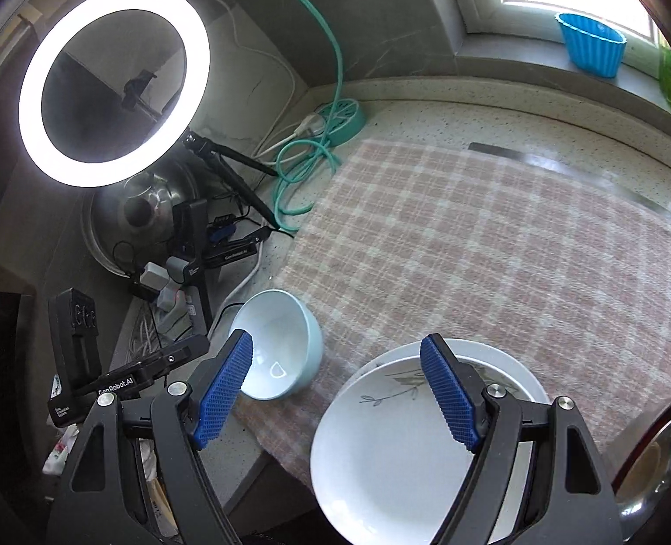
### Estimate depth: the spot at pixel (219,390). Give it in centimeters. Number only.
8.1

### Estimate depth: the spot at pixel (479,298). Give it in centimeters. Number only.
21.5

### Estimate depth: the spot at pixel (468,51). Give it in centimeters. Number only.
26.6

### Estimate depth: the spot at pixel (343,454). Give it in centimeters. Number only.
19.1

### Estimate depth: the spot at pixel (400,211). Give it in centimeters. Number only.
29.2

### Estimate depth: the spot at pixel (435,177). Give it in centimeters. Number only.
28.4

